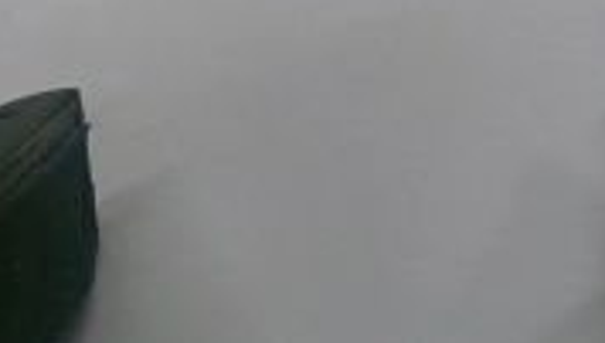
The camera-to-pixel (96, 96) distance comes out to 0.119 m.
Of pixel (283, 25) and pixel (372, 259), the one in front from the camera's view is pixel (372, 259).
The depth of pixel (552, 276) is 0.101 m.
